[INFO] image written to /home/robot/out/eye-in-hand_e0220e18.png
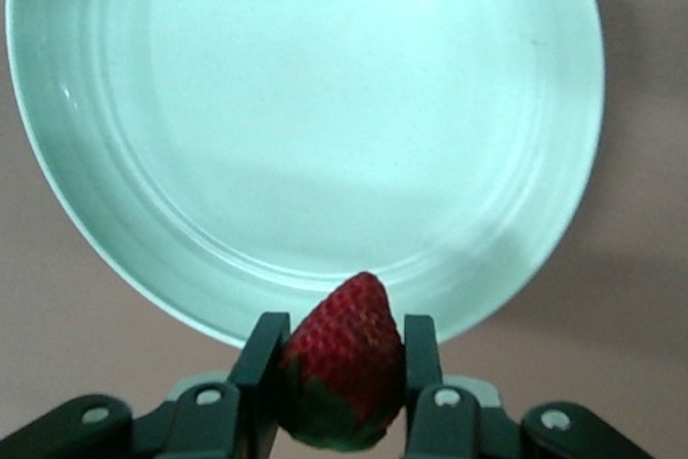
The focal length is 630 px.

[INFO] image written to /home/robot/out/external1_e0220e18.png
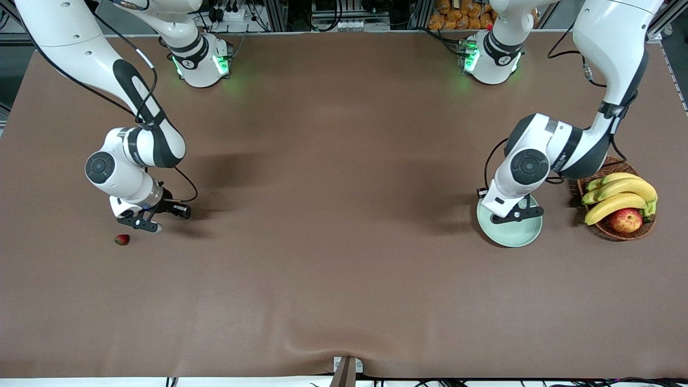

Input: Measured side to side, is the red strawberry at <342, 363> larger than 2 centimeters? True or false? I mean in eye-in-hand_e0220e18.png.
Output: true
